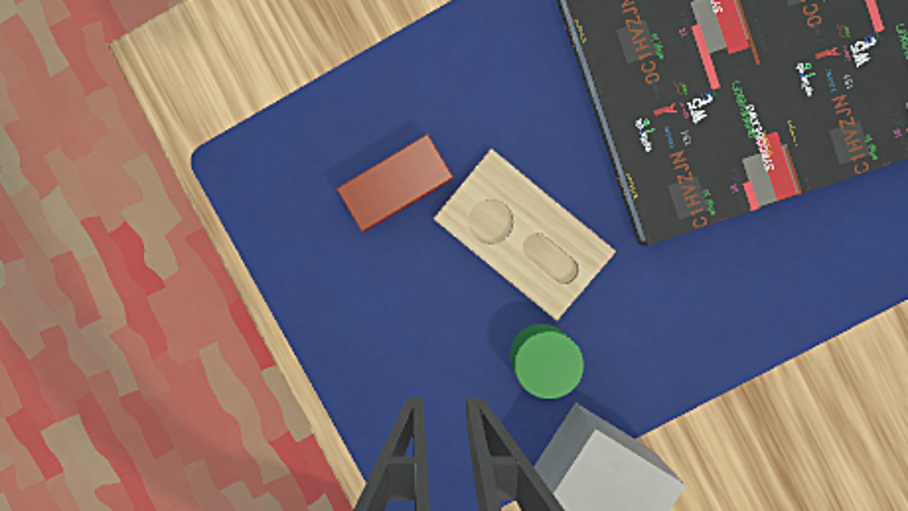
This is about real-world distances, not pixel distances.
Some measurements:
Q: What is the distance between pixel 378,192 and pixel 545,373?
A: 0.15 m
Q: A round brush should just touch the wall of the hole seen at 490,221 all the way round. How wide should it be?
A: 0.03 m
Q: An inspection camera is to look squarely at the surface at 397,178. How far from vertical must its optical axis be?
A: 0 deg
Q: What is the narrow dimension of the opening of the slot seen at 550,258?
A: 0.02 m
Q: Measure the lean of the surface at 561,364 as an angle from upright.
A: 90 deg
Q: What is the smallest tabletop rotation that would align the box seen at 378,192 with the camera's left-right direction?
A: 30 deg
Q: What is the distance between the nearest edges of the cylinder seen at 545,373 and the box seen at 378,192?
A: 0.10 m
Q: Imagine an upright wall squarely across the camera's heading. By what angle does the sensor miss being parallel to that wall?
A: 87 deg
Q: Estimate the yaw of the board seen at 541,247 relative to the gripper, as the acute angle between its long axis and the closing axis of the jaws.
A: 39 deg
